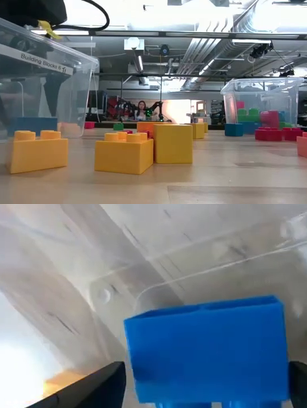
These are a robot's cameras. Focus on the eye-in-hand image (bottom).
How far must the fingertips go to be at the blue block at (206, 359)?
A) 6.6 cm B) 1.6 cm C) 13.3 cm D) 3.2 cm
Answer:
B)
